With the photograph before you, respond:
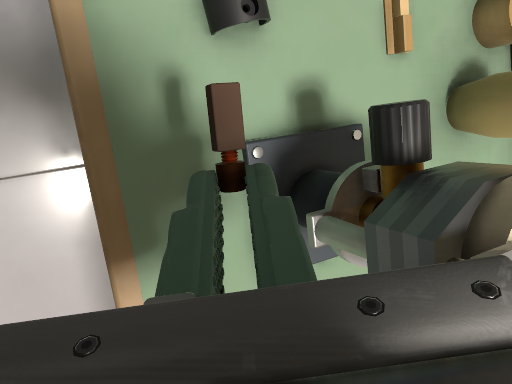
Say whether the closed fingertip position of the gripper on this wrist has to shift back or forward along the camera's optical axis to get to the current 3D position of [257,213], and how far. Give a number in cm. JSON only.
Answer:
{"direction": "back", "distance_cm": 3.8}

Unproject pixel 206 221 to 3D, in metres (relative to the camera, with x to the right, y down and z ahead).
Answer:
(-0.016, 0.009, 0.125)

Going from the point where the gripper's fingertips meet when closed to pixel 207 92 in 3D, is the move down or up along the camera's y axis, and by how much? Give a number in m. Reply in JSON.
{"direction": "up", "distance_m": 0.037}

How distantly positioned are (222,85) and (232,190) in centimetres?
4.0

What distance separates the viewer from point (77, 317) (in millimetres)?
76

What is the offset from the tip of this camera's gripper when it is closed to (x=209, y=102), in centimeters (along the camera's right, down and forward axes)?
(-0.9, -3.3, -1.0)

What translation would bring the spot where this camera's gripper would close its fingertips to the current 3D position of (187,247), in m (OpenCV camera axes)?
(-0.010, 0.017, -0.051)

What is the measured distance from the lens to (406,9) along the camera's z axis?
0.28 meters

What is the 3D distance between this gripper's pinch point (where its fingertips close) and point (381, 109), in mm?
75

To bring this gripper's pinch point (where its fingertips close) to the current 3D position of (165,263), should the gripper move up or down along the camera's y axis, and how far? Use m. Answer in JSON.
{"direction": "down", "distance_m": 0.021}

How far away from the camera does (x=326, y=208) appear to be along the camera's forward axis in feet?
0.67

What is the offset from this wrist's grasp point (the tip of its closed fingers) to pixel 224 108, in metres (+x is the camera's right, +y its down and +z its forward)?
(-0.003, -0.031, -0.012)

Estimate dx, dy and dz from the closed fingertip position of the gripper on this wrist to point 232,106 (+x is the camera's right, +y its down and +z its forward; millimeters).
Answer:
(0, -32, -10)

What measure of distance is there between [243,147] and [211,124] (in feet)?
0.05

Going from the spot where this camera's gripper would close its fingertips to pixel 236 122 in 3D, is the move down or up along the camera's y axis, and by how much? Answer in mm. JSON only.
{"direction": "up", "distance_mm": 26}

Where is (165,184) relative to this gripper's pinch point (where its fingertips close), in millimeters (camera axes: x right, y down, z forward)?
(-43, -3, 66)

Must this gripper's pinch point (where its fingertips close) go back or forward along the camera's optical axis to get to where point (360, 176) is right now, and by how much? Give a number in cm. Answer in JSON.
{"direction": "forward", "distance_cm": 4.2}

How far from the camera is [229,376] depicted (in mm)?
61

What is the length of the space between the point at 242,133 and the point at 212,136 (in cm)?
1.2

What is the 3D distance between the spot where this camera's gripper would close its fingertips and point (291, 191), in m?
0.10
